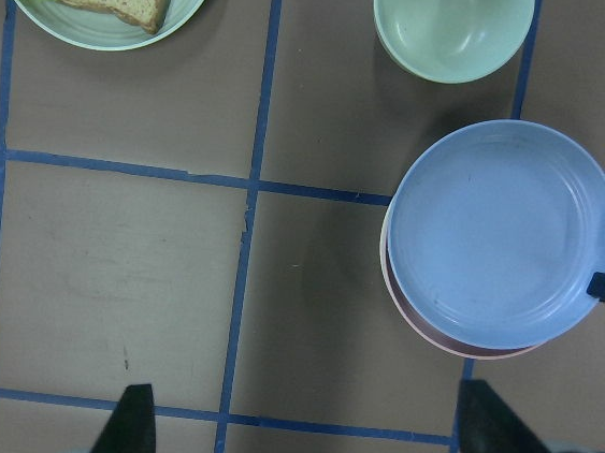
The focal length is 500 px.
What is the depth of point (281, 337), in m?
0.512
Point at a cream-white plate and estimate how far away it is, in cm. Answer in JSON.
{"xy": [95, 30], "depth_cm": 45.6}
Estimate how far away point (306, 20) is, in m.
0.464
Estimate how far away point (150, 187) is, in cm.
48.6
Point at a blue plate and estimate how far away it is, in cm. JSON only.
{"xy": [495, 234], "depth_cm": 48.5}
